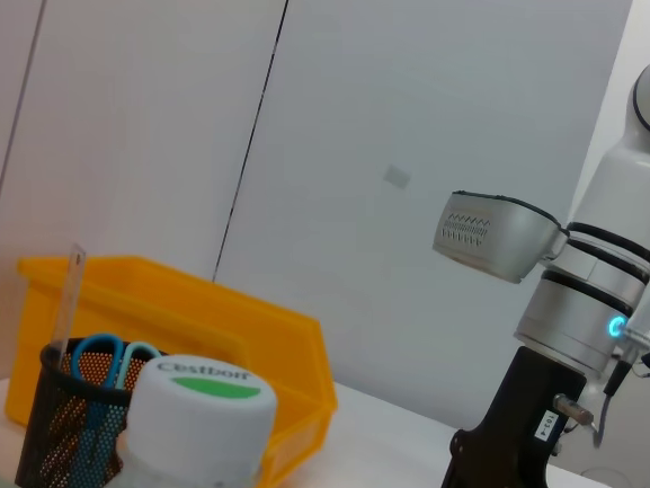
### what depth is the point at (473, 299) at
[mm] A rough figure will do.
The camera is 825 mm from the point at (473, 299).

### Is the point at (629, 402) more remote from the camera than the point at (598, 65)? (Y/N)
Y

### is the point at (464, 375) closer than 1000 mm to the camera
(Y/N)
Y

### How far back from the lens is the point at (175, 248) in mm? A rough figure will do.
Somewhere near 795 mm.

### Tell me the distance from the camera to the point at (389, 25). [mm] A rough figure will do.
Looks like 846 mm.

